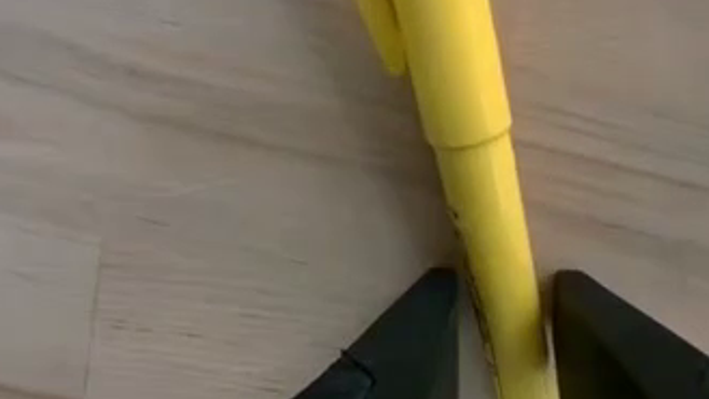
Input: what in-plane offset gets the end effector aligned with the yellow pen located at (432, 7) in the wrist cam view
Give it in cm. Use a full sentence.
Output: Centering the claw on the yellow pen located at (432, 7) means moving it 1.2 cm to the left and 4.8 cm up.
